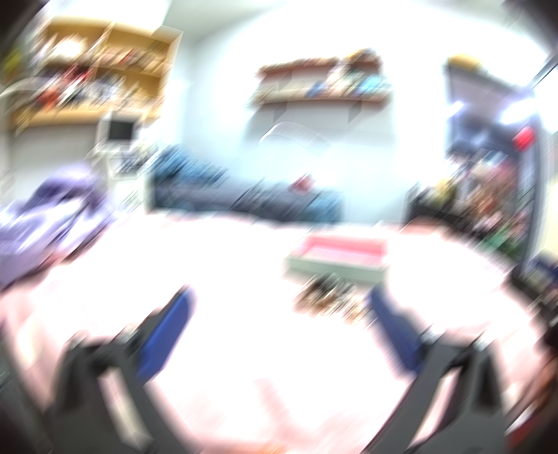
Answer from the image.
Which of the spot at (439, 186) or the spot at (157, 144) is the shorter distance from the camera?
The spot at (439, 186)
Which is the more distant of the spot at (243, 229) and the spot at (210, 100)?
The spot at (210, 100)
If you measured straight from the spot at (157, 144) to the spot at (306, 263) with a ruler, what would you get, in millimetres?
Approximately 2868 mm
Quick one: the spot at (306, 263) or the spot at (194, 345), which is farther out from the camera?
The spot at (306, 263)
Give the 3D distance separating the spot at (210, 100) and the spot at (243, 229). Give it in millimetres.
Approximately 2318 mm
